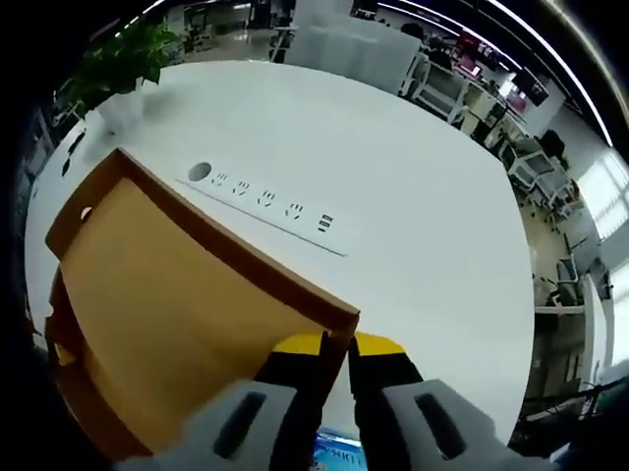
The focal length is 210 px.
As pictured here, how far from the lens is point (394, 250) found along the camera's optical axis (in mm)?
265

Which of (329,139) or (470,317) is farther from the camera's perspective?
(329,139)

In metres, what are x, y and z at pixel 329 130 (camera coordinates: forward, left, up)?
(0.360, 0.000, 0.211)

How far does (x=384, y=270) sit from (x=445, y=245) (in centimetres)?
12.2

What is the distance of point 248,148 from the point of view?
0.30 metres

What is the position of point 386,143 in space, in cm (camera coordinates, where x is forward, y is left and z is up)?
(37.5, -11.5, 19.3)

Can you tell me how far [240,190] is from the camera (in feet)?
0.86

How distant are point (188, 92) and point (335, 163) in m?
0.53

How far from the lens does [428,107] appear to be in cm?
162.2

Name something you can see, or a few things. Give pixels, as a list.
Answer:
- lid panel (177, 304)
- potted plant (123, 64)

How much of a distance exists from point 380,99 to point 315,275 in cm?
54.5

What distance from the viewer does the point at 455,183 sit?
368 millimetres

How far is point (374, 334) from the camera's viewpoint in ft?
0.70

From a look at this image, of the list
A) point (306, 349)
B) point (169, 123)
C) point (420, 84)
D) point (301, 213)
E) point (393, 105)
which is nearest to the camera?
point (306, 349)

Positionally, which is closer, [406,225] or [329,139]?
[406,225]

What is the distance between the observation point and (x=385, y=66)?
0.52 meters

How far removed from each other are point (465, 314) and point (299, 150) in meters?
0.36

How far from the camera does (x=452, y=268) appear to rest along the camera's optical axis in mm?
271
